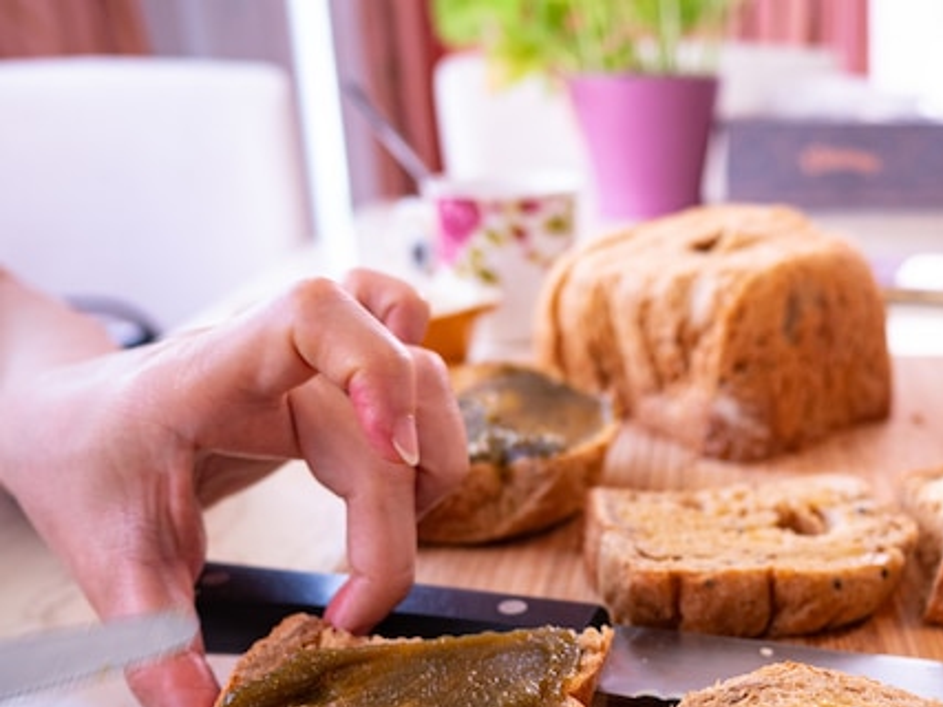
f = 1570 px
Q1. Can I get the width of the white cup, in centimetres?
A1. 8.3 cm

